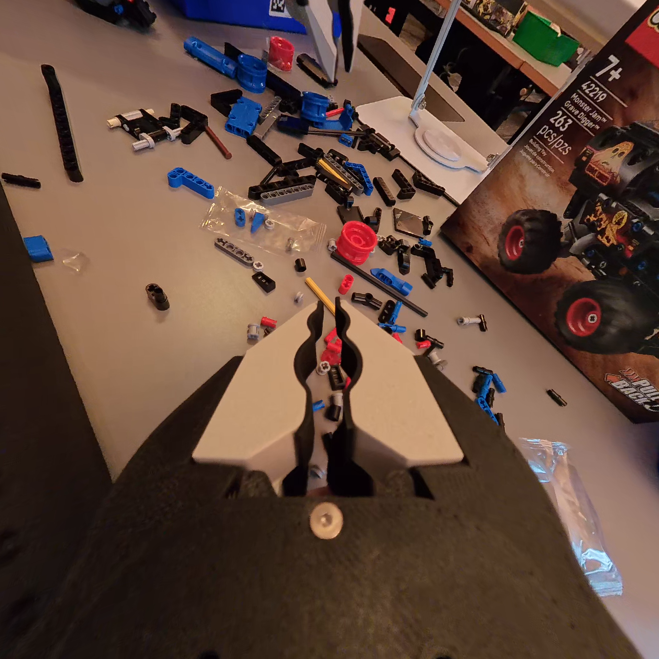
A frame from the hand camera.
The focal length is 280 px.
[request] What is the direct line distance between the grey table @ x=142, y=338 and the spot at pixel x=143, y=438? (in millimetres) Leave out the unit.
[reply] 53
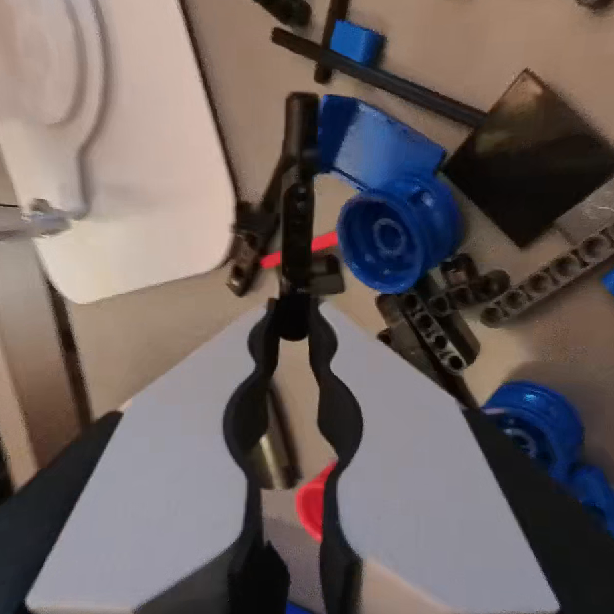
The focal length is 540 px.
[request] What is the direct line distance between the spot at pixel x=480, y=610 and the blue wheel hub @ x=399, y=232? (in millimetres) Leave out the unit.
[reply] 116
